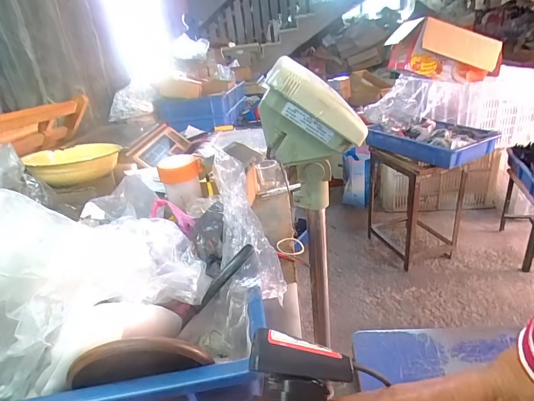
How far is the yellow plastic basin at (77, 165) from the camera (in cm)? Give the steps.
Edge pixels: (23, 164), (121, 148)
True size ≈ 22.2 cm
Size in the image = √((121 − 23)² + (164 − 148)²) = 99 px
Focal length ≈ 350 px
Depth = focal length × true size ÷ size in the image = 350 × 22.2 ÷ 99 = 78.5 cm
